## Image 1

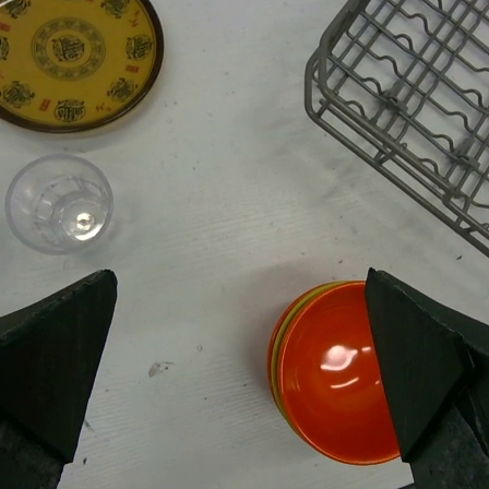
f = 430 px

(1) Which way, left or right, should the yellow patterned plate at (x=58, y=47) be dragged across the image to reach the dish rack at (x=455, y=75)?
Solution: right
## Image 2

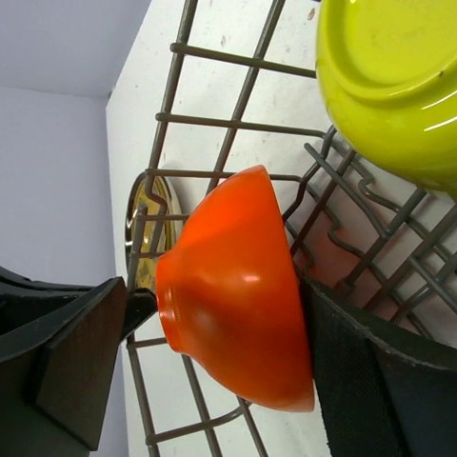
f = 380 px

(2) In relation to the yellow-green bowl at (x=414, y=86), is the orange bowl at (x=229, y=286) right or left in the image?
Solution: left
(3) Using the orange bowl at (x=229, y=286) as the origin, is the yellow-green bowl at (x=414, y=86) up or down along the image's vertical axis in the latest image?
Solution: up
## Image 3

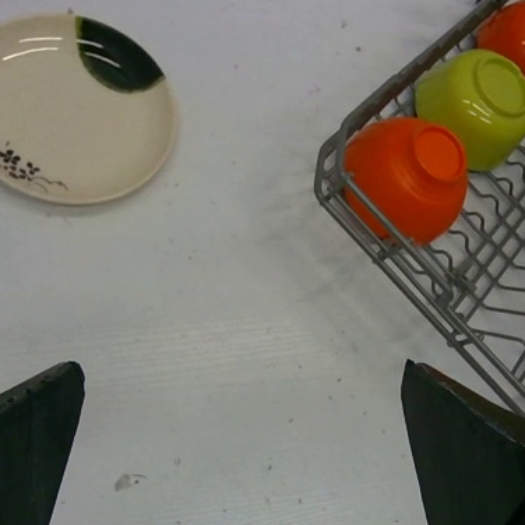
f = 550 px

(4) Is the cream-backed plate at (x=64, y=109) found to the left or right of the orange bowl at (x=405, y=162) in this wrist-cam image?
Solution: left
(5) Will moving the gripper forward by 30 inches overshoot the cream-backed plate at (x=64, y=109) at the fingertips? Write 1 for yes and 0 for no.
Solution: 1
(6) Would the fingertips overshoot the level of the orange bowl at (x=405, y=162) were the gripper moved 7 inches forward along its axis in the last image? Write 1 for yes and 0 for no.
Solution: 0
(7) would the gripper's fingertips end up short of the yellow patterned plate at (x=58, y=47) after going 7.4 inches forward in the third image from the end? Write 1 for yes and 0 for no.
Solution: 1
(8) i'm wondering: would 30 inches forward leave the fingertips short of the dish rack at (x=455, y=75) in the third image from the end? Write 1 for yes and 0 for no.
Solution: 0
